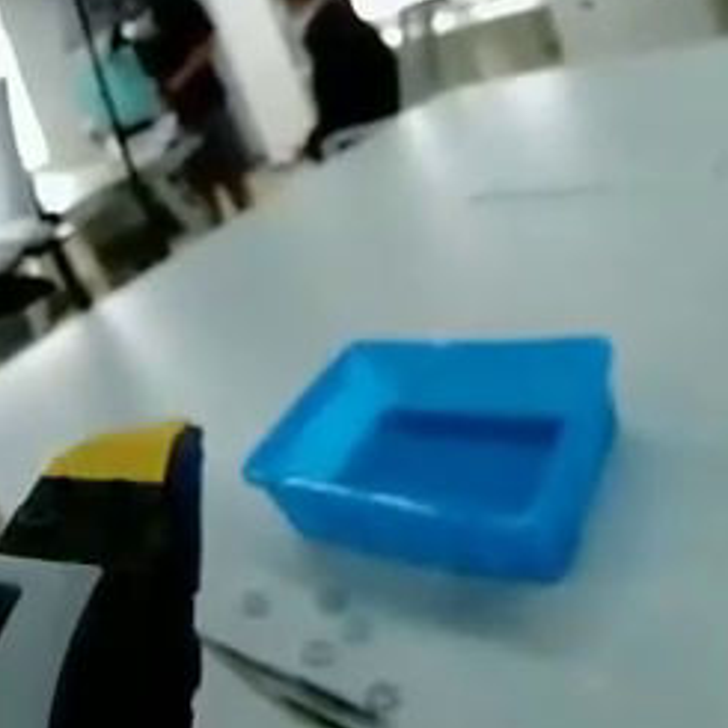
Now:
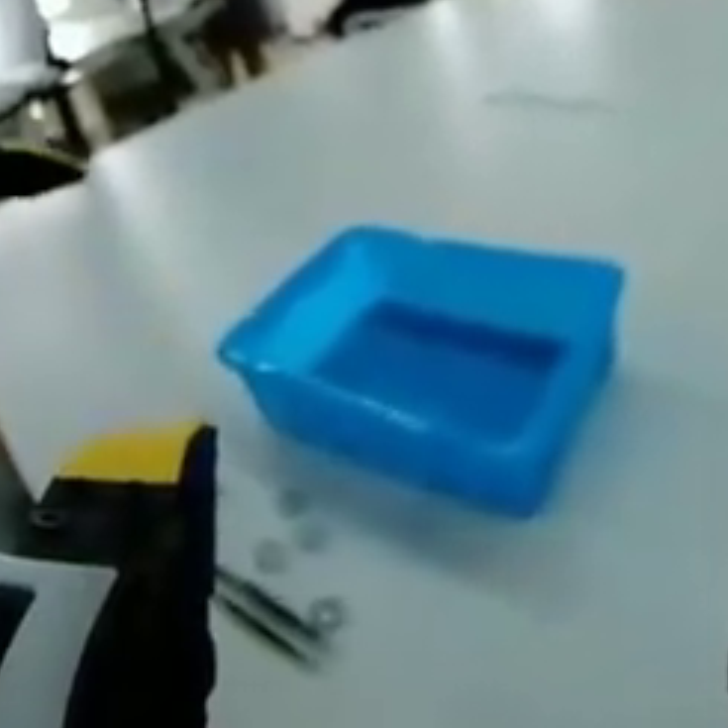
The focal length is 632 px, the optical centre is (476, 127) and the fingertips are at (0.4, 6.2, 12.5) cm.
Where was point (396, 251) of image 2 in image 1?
[398, 359]
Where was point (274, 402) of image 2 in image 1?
[303, 513]
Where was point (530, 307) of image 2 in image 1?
[529, 391]
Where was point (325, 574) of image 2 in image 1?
[372, 662]
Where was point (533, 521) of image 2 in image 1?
[558, 588]
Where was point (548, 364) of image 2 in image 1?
[552, 439]
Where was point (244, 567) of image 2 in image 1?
[294, 664]
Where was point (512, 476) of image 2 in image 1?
[531, 547]
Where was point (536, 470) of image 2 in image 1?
[555, 540]
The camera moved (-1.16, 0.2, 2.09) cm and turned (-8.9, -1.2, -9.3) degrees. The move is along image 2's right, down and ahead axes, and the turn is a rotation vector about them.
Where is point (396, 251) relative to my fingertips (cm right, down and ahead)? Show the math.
Same point in image 1: (398, 359)
Lens distortion: too large to triangulate
Depth ~ 35.1 cm
Right of the camera = (x - centre x) * depth / focal length = (396 - 476) * 35.1 / 632 = -4.4 cm
Down from the camera = (y - centre y) * depth / focal length = (251 - 127) * 35.1 / 632 = 6.9 cm
Offset = (right, down, depth) - fingertips = (-4.4, 6.9, 35.1) - (0.4, 6.2, 12.5) = (-4.8, 0.7, 22.6) cm
Would closing now pinch that exact spot? no
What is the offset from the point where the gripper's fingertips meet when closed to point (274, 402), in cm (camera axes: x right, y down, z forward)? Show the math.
Same point in image 1: (303, 513)
Lens distortion: too large to triangulate
Depth ~ 27.2 cm
Right of the camera ~ -9.7 cm
Down from the camera ~ 13.2 cm
Offset = (right, down, depth) - fingertips = (-9.7, 13.2, 27.2) - (0.4, 6.2, 12.5) = (-10.1, 7.0, 14.7) cm
Would closing now pinch that exact spot? no
